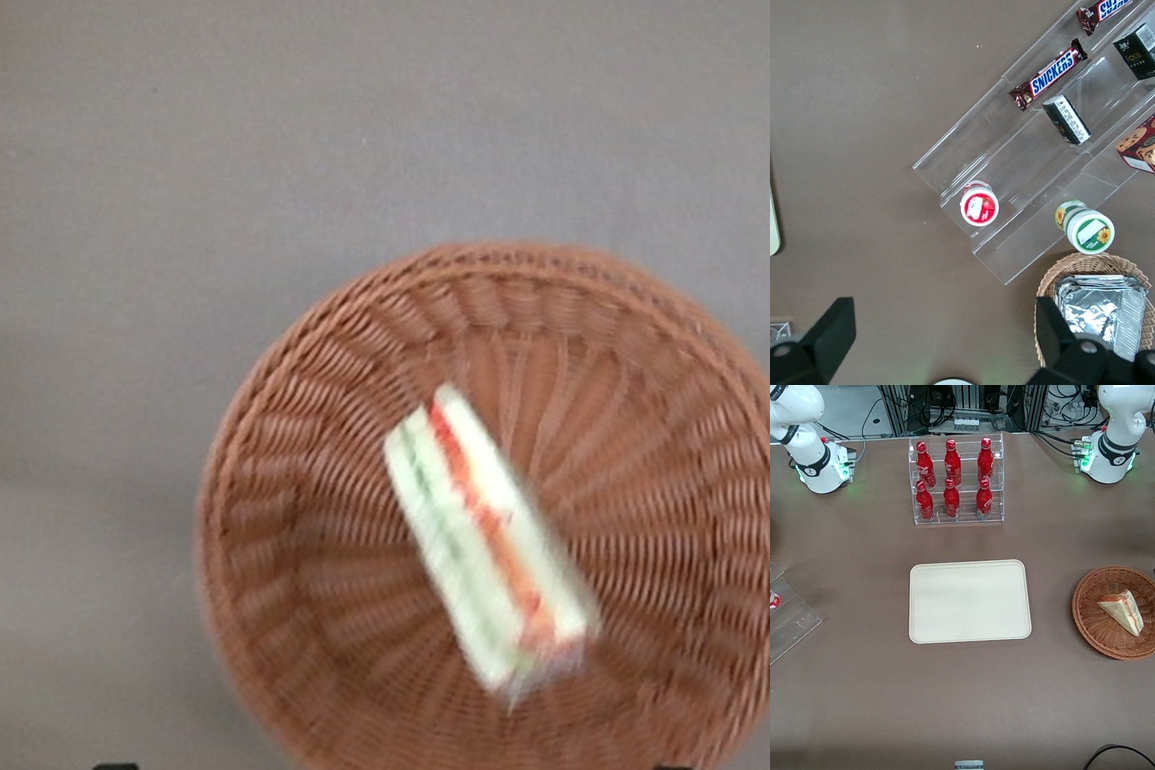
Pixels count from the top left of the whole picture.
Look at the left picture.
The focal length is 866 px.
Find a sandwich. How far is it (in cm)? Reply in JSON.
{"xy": [489, 541], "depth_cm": 36.7}
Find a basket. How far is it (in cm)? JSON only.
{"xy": [308, 628], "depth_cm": 46.4}
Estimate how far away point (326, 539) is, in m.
0.46
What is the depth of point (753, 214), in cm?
43.5
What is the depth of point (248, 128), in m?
0.44
